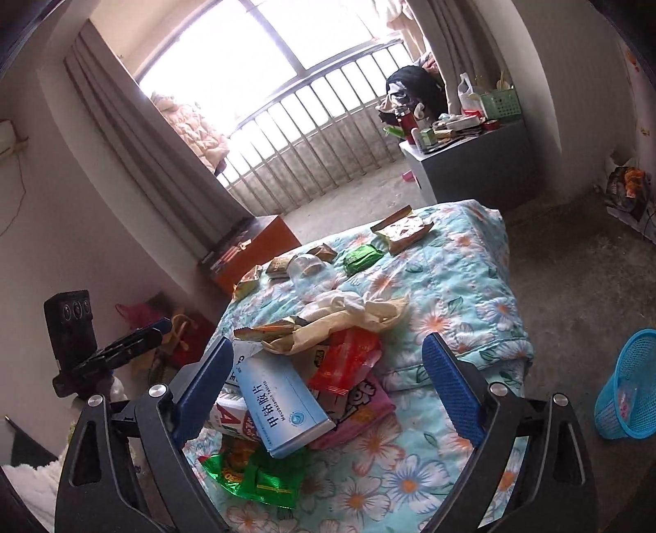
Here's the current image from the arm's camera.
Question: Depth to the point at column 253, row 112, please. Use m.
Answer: 1.90

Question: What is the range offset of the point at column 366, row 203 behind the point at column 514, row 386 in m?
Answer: 1.61

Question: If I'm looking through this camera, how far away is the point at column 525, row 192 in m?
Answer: 0.90

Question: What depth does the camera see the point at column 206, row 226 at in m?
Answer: 1.48

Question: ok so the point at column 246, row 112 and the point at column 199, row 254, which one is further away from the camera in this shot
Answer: point at column 246, row 112

